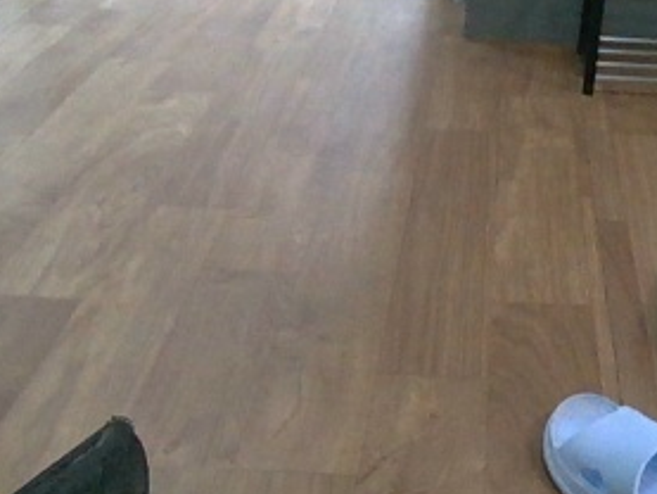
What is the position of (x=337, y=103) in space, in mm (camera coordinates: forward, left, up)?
(1419, -16, 213)

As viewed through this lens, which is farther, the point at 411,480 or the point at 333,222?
the point at 333,222

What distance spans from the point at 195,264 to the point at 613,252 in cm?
46.0

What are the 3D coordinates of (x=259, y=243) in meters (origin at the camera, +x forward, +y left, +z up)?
(1.093, 0.076, 0.004)

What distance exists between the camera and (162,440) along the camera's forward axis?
2.697 ft

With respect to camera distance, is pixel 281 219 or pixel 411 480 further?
pixel 281 219

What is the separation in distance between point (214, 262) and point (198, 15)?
85.8 centimetres

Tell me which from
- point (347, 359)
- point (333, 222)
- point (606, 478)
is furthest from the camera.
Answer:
point (333, 222)

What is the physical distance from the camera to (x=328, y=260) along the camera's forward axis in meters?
1.053

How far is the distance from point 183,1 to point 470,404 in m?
1.276

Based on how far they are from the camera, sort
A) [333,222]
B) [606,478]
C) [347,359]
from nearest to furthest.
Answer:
[606,478]
[347,359]
[333,222]

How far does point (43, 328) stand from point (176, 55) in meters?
0.759

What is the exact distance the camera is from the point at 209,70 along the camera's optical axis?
155.2 centimetres

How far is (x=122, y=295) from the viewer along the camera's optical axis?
1.020 meters

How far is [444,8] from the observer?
70.23 inches

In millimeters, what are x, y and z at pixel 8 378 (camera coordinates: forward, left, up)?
(908, 293, -122)

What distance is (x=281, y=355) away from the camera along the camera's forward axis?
0.911 meters

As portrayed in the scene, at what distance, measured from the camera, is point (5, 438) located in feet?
2.751

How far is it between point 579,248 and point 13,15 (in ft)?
4.105

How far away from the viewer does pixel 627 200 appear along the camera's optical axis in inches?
44.28

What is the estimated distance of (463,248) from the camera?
1054 millimetres

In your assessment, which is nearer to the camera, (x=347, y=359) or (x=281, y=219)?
(x=347, y=359)

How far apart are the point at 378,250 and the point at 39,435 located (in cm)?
40.8
